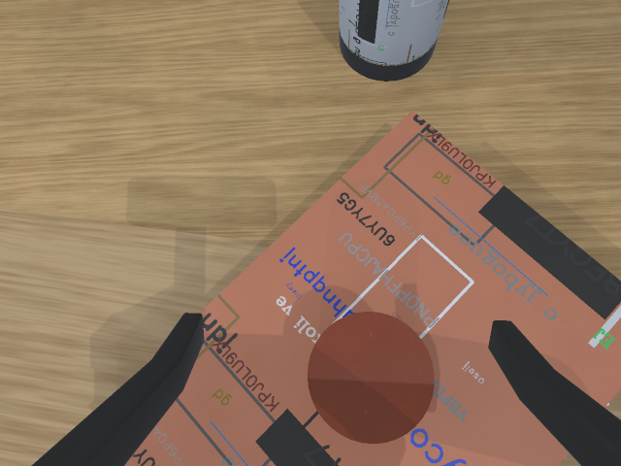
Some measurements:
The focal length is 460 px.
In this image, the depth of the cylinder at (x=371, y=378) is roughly 0.145m.
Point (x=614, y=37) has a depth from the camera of 0.266m.
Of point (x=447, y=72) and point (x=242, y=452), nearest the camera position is point (x=242, y=452).
